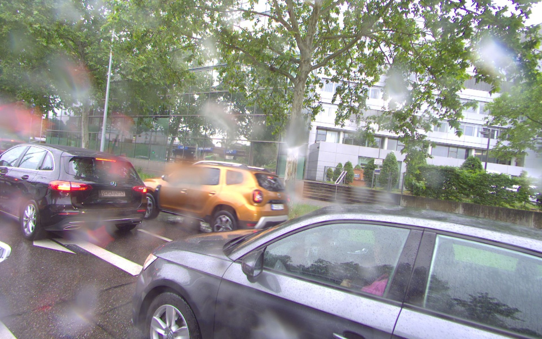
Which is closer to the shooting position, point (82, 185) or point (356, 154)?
point (82, 185)

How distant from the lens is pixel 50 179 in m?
4.32

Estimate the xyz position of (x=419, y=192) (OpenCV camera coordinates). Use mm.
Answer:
(8406, 830, 15891)

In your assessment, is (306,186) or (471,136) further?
(471,136)

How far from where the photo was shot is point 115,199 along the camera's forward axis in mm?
4933

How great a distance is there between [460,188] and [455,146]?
123 feet

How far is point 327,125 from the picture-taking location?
143 feet

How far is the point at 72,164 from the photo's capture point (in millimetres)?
4502

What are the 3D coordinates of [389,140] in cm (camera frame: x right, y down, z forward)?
(1959, -591, 4635)

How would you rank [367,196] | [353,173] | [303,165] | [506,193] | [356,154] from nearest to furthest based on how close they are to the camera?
[506,193] < [367,196] < [303,165] < [353,173] < [356,154]

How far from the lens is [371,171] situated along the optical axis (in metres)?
23.1

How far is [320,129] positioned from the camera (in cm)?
4494

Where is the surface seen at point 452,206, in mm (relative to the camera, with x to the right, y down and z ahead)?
(9624, 1492, 14843)

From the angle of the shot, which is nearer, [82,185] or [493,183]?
[82,185]

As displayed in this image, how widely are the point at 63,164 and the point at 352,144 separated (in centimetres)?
4432

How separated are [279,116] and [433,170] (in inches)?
374

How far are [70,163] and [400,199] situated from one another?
625 inches

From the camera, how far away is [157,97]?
17917 millimetres

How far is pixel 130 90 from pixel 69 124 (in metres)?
28.5

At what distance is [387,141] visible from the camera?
45.0 meters

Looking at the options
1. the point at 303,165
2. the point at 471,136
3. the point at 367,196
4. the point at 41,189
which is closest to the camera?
the point at 41,189

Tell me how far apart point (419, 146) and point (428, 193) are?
8.55 metres

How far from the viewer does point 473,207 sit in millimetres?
14373
